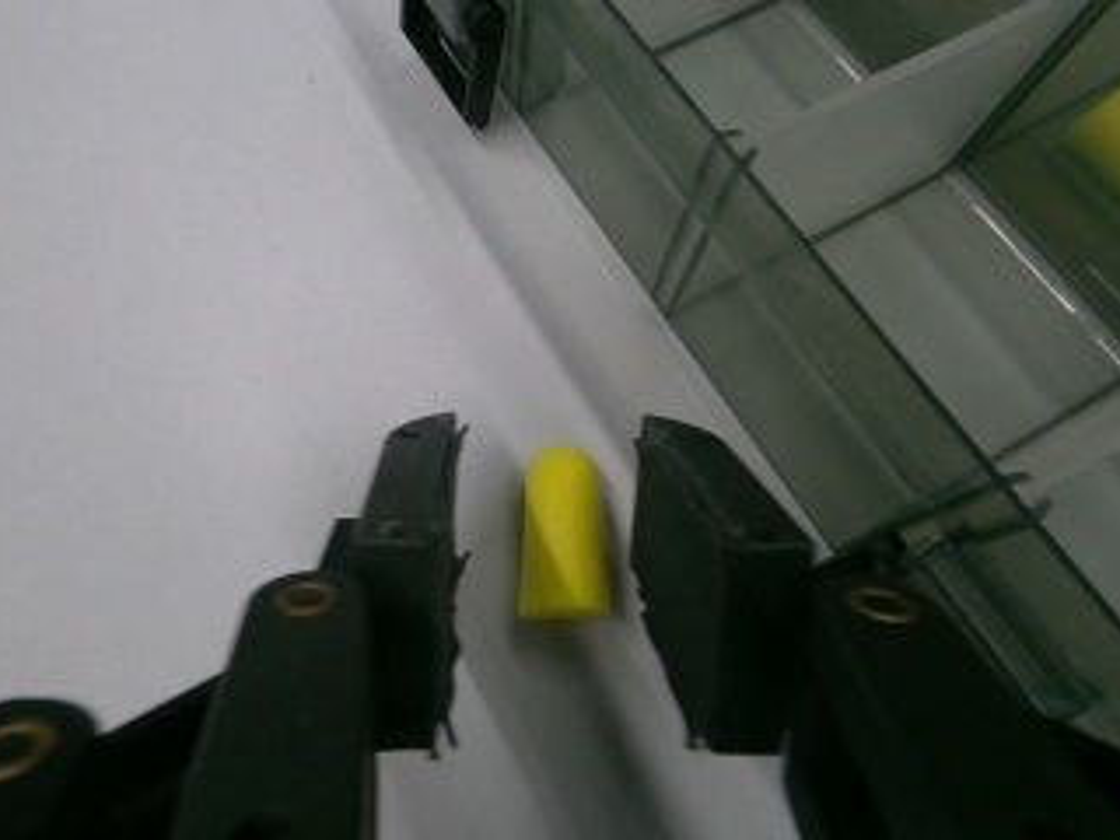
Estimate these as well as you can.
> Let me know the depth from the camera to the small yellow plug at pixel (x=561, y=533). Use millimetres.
Approximately 105 mm.
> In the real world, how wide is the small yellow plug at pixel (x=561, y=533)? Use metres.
Approximately 0.013 m.
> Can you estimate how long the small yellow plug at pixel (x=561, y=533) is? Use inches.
Approximately 1.0 in.
